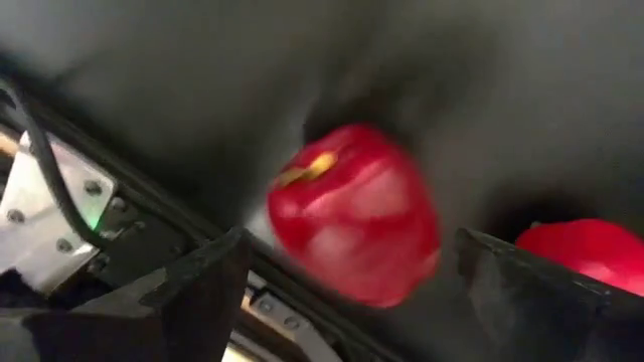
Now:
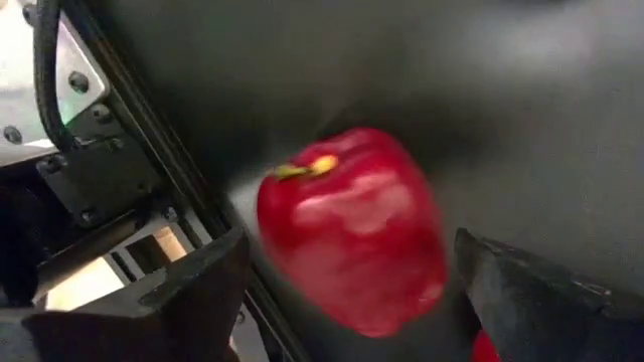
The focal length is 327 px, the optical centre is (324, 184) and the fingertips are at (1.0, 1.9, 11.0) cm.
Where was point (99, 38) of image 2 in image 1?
[93, 146]
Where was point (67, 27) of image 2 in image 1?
[65, 148]
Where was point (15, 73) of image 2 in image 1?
[45, 198]
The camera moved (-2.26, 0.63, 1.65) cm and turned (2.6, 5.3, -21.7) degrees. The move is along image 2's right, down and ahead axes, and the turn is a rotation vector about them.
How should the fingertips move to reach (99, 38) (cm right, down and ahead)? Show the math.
Same point in image 1: (93, 146)
Lens distortion: small
With the camera's turn undone = (93, 146) rotated by (-2.6, -5.3, 21.7) degrees = (78, 65)
Disparity in y = 65 - 38 = 27 px
Pixels from centre = 65 - 184 = -119 px
Depth = (focal length × move down - pixels from centre × move ahead) / disparity = (327 × 0.63 - (-119) × 1.65) / 27 = (206.01 - (-196.35)) / 27 = 402.36 / 27 = 14.9 cm
Right of the camera ≈ -10.4 cm
Down from the camera ≈ -6.7 cm
Offset = (right, down, depth) - fingertips = (-10.4, -6.7, 14.9) - (1.0, 1.9, 11.0) = (-11.4, -8.6, 3.9) cm
Is that point where the fingertips would close? no
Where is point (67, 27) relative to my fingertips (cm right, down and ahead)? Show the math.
Same point in image 1: (65, 148)
Lens distortion: small
With the camera's turn undone = (65, 148) rotated by (-2.6, -5.3, 21.7) degrees = (48, 55)
Disparity in y = 55 - 27 = 28 px
Pixels from centre = 55 - 184 = -129 px
Depth = (focal length × move down - pixels from centre × move ahead) / disparity = (327 × 0.63 - (-129) × 1.65) / 28 = (206.01 - (-212.85)) / 28 = 418.86 / 28 = 15.0 cm
Right of the camera ≈ -12.0 cm
Down from the camera ≈ -7.3 cm
Offset = (right, down, depth) - fingertips = (-12.0, -7.3, 15.0) - (1.0, 1.9, 11.0) = (-13.0, -9.2, 4.0) cm
Is that point where the fingertips would close? no
